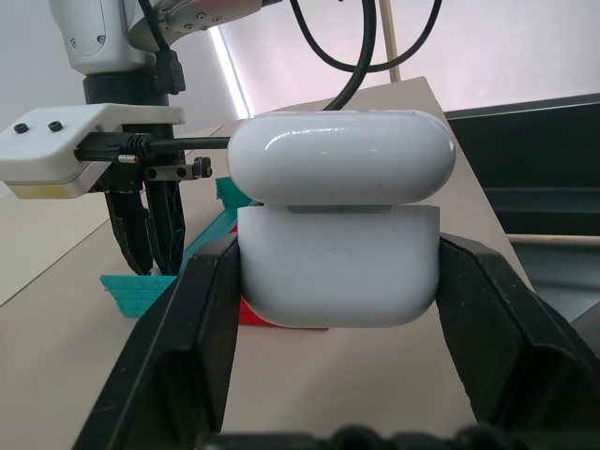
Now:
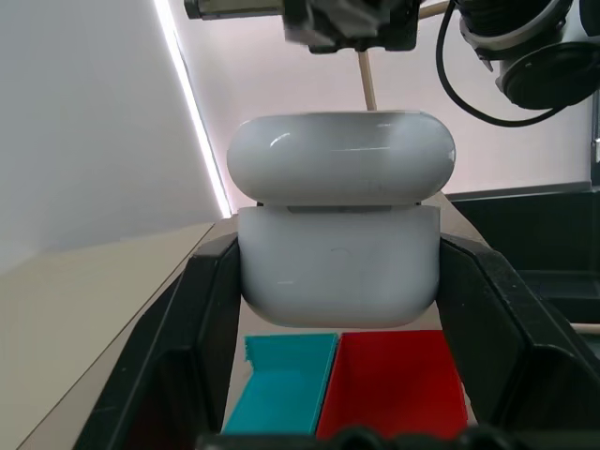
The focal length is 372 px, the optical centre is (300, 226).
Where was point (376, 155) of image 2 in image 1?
moved
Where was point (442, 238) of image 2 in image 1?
on the gripper
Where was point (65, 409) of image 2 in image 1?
[91, 240]
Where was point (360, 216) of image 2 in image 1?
moved
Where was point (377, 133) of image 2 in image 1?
moved
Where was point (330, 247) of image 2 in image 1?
moved
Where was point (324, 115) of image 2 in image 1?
moved
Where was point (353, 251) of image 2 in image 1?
moved
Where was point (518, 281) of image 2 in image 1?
on the gripper
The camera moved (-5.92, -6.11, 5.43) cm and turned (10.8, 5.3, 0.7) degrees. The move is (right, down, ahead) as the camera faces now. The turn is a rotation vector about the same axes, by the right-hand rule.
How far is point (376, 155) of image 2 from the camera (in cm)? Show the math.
Match in image 1: it moved, so can't triangulate
Depth by eye ≈ 7.7 cm
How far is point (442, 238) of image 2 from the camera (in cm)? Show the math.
Match in image 1: it moves with the camera, so can't triangulate
Depth by eye ≈ 8.9 cm
